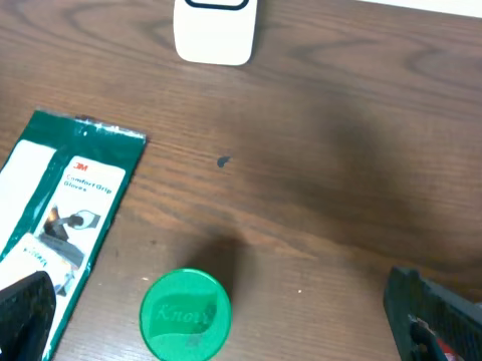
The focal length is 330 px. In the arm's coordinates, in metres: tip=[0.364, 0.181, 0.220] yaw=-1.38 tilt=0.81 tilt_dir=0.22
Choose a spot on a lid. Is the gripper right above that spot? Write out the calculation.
Lid: at (185, 314)
Where the gripper would land: (219, 305)
Gap right in the image ≈ -0.024 m
Gap up in the image ≈ -0.007 m
Image right, in the arm's axes = (cos(yaw), sin(yaw)) = (cos(-1.38), sin(-1.38)) = (0.190, -0.982)
Image up, in the arm's axes = (-sin(yaw), cos(yaw)) = (0.982, 0.190)
Move = gap right × image right + gap up × image up = -0.024 × (0.190, -0.982) + (-0.007) × (0.982, 0.190) = (-0.011, 0.022) m
Target = tip + move = (0.364, 0.181) + (-0.011, 0.022) = (0.353, 0.203) m
Distance to move = √((-0.011)² + 0.022²) = 0.025 m
Lined up (within 0.02 m)? 0.025 ≥ 0.02, so no
